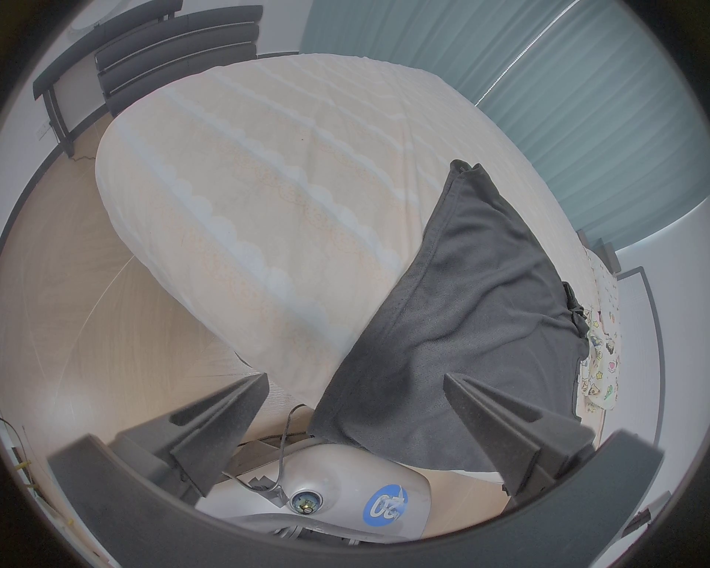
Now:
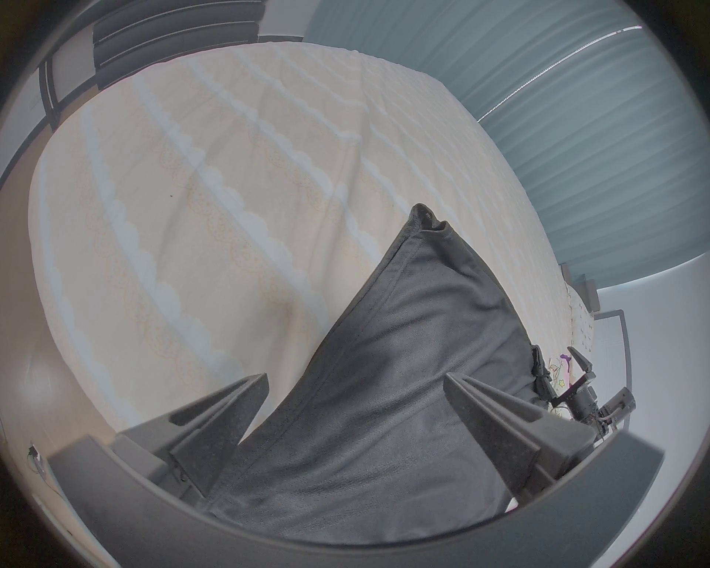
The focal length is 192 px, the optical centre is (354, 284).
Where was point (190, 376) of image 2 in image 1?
[342, 243]
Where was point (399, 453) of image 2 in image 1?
[491, 325]
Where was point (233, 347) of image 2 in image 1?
[371, 226]
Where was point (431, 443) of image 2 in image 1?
[509, 326]
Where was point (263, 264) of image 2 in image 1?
[377, 182]
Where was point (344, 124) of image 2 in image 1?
[390, 110]
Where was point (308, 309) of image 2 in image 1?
[411, 209]
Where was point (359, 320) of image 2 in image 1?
[441, 221]
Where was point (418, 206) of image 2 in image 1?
[455, 162]
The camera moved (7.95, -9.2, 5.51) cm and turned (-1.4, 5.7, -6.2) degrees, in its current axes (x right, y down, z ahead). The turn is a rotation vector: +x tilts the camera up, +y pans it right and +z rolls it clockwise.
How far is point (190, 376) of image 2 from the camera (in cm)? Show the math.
Same point in image 1: (342, 243)
Lens distortion: too large to triangulate
Depth ≈ 8.8 cm
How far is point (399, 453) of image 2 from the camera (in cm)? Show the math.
Same point in image 1: (491, 325)
Lens distortion: too large to triangulate
Depth ≈ 12.9 cm
